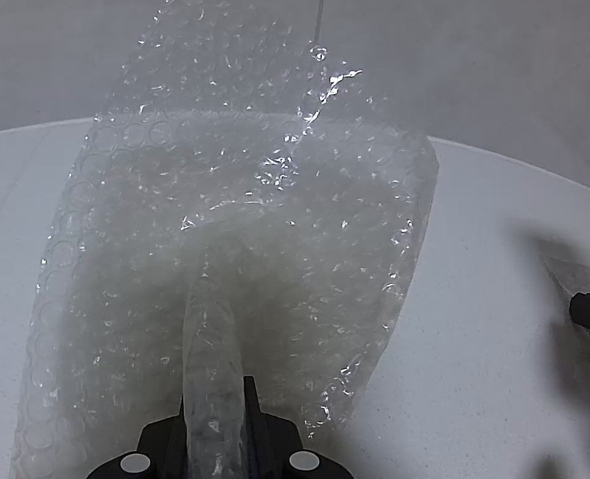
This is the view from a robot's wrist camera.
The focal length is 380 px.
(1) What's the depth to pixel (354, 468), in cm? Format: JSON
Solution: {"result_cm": 11.6}
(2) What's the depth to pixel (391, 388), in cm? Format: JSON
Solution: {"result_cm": 14.1}
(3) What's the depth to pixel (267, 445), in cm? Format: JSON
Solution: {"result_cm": 7.7}
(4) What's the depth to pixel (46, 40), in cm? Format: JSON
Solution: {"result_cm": 18.9}
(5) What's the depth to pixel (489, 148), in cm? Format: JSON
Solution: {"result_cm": 31.0}
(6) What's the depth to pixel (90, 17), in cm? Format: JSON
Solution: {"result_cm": 18.9}
